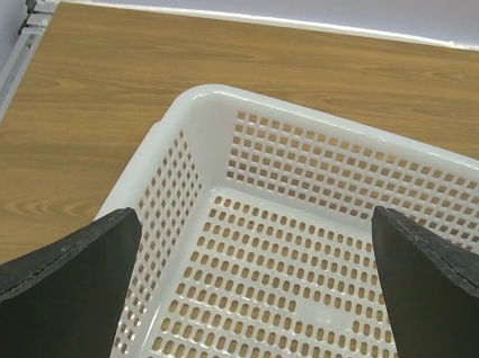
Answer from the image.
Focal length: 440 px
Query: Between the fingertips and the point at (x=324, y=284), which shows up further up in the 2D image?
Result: the fingertips
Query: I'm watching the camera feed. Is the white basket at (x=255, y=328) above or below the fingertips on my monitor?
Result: below
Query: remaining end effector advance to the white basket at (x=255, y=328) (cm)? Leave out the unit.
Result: 4.6
